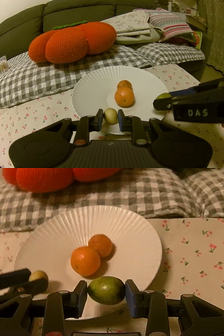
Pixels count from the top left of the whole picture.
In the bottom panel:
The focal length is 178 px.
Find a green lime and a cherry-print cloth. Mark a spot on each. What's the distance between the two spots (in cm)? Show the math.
Green lime: at (106, 290), depth ≈ 13.0 cm
Cherry-print cloth: at (213, 262), depth ≈ 23.3 cm
Offset across the image ≈ 16.2 cm
Depth offset = 23.3 − 13.0 = 10.3 cm
Distance = √(offset across the image² + depth offset²) = √(16.2² + 10.3²) = 19.2 cm
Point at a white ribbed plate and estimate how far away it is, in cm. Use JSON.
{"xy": [63, 239], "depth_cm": 29.7}
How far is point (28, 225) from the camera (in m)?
0.349
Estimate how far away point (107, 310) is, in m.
0.171
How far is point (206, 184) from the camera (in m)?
0.348
